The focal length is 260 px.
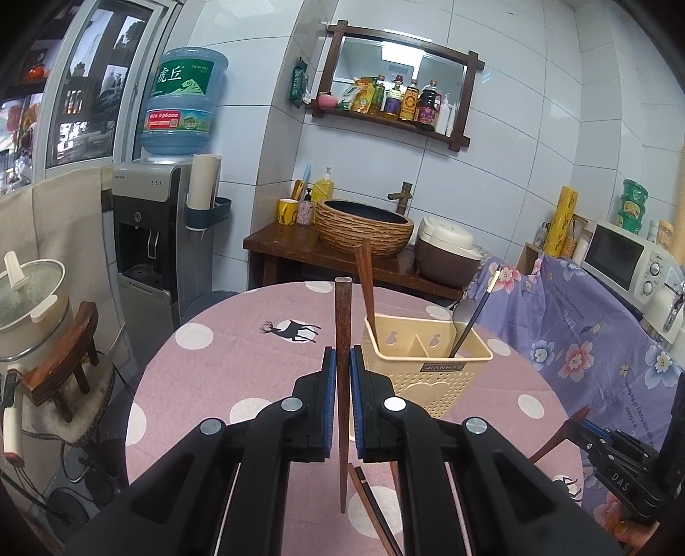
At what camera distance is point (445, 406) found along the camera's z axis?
0.957 feet

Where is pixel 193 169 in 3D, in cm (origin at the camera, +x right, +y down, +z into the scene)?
(-44.0, -34.8, 62.6)

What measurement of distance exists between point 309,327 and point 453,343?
0.28m

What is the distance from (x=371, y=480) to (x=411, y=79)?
4.589 ft

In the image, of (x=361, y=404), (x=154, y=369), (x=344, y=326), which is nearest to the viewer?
(x=361, y=404)

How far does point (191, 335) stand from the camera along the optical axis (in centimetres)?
39.4

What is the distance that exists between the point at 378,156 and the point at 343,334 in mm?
1204

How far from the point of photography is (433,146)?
1.07 meters

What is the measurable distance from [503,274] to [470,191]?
52.6 centimetres

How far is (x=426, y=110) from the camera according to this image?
901 mm

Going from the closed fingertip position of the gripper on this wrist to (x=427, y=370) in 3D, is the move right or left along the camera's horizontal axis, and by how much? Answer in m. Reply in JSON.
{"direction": "right", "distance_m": 0.083}

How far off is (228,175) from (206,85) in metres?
0.36

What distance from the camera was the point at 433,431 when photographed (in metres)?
0.06

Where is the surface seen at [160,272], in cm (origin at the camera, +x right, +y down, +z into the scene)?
(-61.8, -5.1, 73.5)

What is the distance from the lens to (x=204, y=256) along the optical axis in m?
0.92

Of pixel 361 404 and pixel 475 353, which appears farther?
pixel 475 353

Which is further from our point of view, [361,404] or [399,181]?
[399,181]

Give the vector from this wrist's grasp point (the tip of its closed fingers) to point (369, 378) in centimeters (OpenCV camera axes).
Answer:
(1.0, -0.1, -3.9)

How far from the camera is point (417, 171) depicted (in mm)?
1129

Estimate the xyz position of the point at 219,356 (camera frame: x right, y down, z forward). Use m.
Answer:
(-0.196, 0.110, 0.375)

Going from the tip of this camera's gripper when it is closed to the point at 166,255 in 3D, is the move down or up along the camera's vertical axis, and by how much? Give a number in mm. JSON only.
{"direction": "up", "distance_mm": 137}

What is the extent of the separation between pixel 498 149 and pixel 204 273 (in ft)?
4.85

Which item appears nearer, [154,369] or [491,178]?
[154,369]

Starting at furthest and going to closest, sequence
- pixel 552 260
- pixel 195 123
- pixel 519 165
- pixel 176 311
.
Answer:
pixel 519 165 → pixel 552 260 → pixel 176 311 → pixel 195 123

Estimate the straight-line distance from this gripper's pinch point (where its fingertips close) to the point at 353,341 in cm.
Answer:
36.2

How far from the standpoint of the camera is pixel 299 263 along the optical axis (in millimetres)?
1003

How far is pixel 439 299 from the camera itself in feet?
2.98
